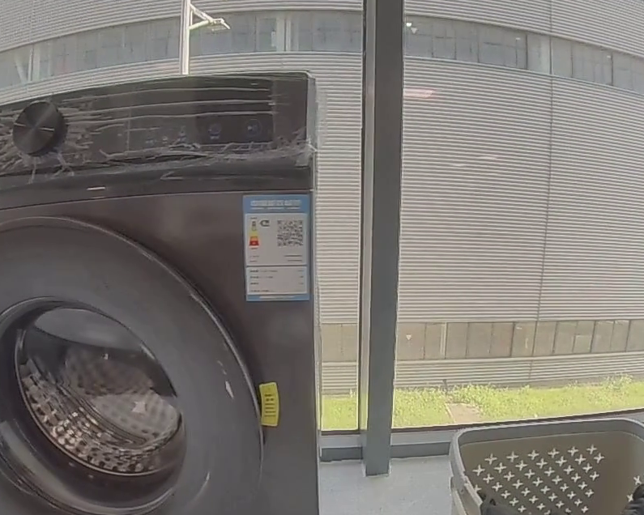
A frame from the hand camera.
If you measured straight from the dark grey washing machine at pixel [113, 355] to the beige laundry basket at pixel [548, 469] with a ruler, what would you get?
Answer: 0.713 metres.
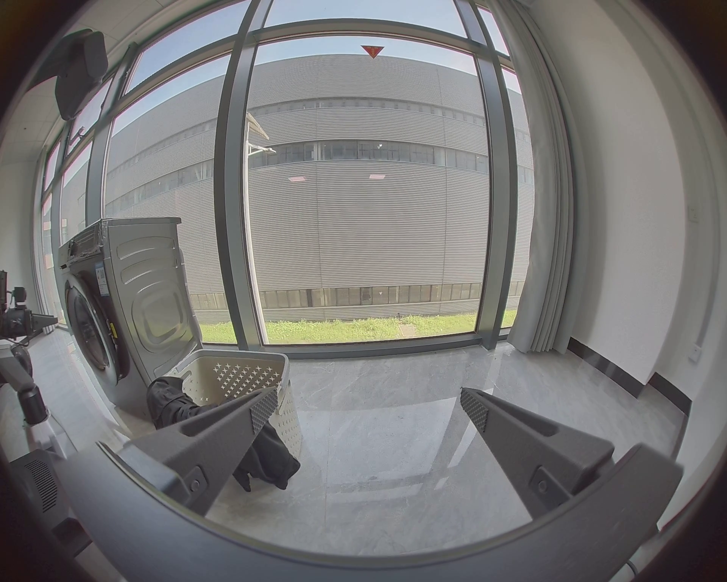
If you measured straight from the basket at pixel [235, 376] to the surface at [339, 273] with a ruler, what would you get?
Answer: 0.693 metres.
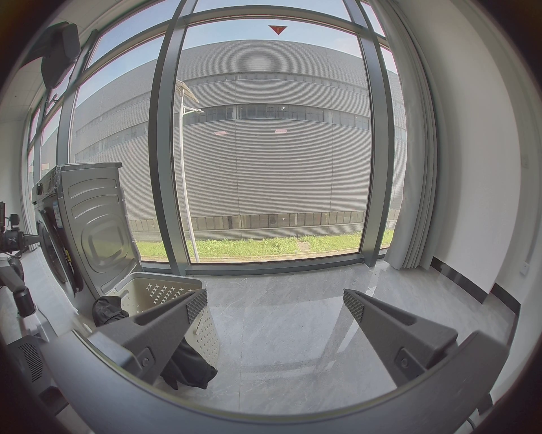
If you measured straight from the surface at [201, 285] to the basket at pixel [163, 293] with a ruler, what would you get?
Answer: 0.224 metres.
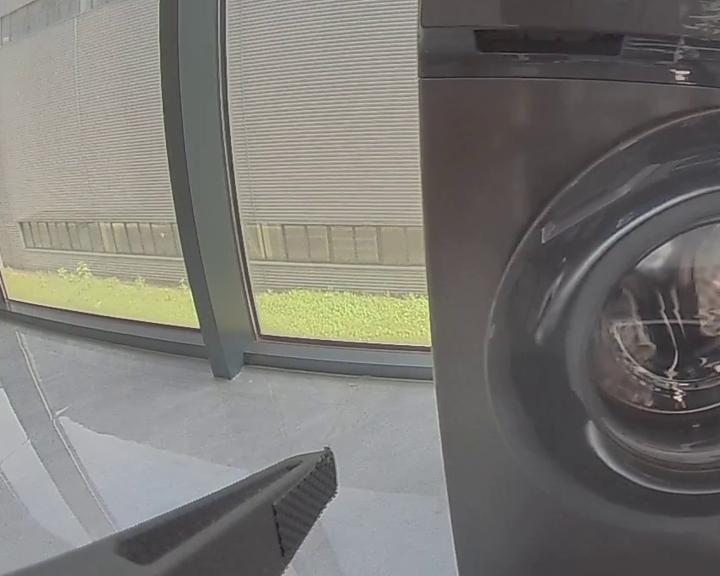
If you measured straight from the surface at [405, 9] to the surface at [222, 50] with a ruler, what would you get?
Answer: 0.505 metres.
